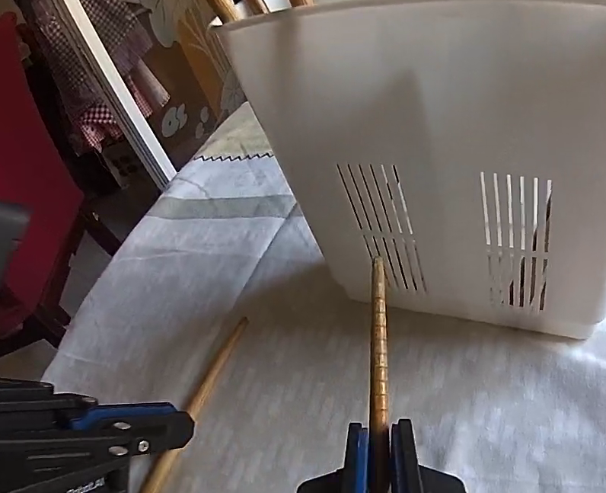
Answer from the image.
Comparing point (546, 480) with point (253, 120), the nearer to the camera is point (546, 480).
As the crow flies, point (546, 480) to point (417, 282) is 10.2 cm.
The vector from point (297, 180) to point (136, 202) has a length of 190.6 cm.
